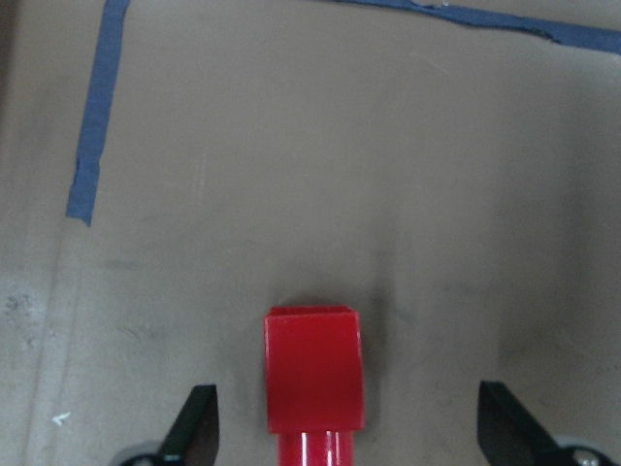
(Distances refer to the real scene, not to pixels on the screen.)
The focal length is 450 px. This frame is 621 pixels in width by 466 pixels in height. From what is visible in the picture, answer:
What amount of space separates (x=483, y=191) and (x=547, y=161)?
0.030 m

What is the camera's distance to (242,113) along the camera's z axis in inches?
7.18

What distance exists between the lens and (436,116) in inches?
7.31

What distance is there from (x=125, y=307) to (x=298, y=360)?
0.076 metres

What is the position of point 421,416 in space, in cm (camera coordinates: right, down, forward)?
(4.3, 7.1, 17.6)

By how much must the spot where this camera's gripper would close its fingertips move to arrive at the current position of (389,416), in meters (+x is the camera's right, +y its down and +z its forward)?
(0.018, 0.014, 0.016)

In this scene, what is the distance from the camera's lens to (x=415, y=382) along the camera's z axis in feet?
0.581

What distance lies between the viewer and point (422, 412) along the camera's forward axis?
0.176 meters

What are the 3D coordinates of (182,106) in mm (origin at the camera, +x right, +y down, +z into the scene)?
(-52, -51, 181)

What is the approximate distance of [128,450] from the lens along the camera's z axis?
0.559 feet

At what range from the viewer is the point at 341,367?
0.472 ft

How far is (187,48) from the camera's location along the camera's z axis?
183mm

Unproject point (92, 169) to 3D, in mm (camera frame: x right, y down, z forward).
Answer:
(-87, -25, 178)

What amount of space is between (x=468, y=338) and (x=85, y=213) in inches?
6.24

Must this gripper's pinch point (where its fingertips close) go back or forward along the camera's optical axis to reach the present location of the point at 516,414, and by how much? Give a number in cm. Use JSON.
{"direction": "back", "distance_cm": 3.7}

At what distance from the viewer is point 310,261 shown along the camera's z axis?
179mm

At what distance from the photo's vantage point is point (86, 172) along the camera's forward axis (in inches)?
7.00

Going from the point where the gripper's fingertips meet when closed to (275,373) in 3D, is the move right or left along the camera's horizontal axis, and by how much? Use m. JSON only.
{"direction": "left", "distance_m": 0.024}

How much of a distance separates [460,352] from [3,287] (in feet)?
0.590

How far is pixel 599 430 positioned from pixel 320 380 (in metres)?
0.122

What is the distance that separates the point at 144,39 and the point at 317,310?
129 millimetres

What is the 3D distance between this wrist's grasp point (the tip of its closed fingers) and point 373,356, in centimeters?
2.3
